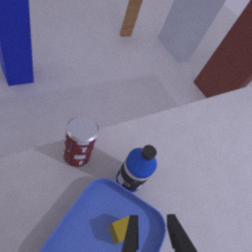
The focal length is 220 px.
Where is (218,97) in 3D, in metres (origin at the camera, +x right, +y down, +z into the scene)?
(0.387, -0.122, 0.870)

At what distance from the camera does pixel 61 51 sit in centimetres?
209.1

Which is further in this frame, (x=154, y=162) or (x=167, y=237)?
(x=167, y=237)

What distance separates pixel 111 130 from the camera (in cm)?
61.9

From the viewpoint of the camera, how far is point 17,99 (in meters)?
1.649

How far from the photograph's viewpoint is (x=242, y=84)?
196.4 cm

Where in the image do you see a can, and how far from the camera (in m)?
(79, 140), 0.433 m

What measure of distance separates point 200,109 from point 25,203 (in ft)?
2.048

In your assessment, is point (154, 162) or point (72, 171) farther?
point (72, 171)

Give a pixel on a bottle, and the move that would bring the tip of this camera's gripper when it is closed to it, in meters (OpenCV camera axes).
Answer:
(137, 168), offset (0.005, 0.019, 0.289)

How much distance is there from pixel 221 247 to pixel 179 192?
15.8 cm

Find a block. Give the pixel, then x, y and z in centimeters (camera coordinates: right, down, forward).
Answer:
(119, 229), at (-1.3, 20.7, 43.1)

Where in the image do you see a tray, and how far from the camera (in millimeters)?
(99, 216), 471 millimeters

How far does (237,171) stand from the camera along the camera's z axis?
0.660 m

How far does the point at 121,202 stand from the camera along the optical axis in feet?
1.647

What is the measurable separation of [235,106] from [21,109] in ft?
4.646

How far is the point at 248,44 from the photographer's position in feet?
5.952

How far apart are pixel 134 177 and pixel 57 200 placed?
0.171 meters

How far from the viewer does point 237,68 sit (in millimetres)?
1952

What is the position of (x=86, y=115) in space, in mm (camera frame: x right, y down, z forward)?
(-308, -86, 1740)
